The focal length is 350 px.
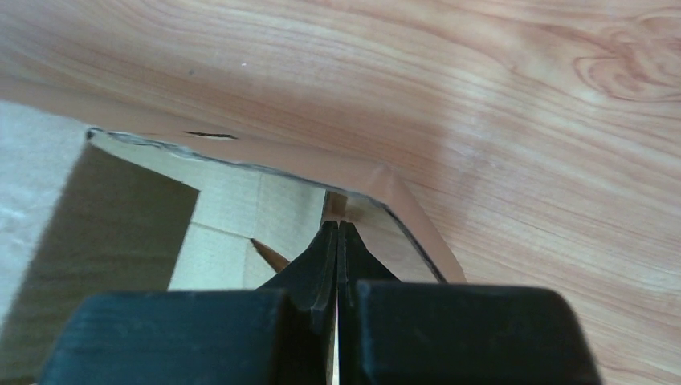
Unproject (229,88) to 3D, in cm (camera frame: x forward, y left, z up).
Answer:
(14.9, 4.7, 4.4)

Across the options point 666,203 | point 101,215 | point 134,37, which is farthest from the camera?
point 134,37

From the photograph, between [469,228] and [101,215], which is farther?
[469,228]

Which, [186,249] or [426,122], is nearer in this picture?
[426,122]

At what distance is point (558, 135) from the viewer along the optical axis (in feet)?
0.42

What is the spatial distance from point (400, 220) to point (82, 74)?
16.2 cm

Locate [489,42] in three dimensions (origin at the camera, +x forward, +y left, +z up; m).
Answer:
(0.123, -0.055, 0.053)

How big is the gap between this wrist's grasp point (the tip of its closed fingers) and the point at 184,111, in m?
0.08

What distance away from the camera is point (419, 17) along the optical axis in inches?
4.95

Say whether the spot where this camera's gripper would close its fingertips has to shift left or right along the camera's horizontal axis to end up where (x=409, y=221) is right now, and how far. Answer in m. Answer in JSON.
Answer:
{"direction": "right", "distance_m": 0.035}

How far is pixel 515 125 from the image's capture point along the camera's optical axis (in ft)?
0.43

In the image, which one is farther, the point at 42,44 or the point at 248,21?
the point at 42,44

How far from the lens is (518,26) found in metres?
0.12

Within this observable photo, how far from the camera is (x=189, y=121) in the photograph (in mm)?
154

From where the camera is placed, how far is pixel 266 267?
0.17 m

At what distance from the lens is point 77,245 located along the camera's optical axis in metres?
0.07

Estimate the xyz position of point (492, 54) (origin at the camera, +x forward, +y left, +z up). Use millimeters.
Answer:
(124, -57, 49)

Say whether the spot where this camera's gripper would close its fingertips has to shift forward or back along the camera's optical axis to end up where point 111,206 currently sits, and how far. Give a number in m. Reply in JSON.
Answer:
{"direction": "back", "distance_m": 0.072}

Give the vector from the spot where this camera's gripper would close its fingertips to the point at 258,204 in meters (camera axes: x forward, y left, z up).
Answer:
(0.013, 0.031, 0.011)

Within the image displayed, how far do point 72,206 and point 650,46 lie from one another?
172 millimetres

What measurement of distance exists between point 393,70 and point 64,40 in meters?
0.15

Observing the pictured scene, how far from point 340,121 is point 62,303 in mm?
107

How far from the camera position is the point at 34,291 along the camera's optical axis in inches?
2.52

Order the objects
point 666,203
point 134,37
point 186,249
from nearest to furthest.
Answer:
point 666,203
point 134,37
point 186,249

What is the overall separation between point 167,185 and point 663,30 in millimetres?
163

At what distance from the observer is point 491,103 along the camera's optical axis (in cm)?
12.9
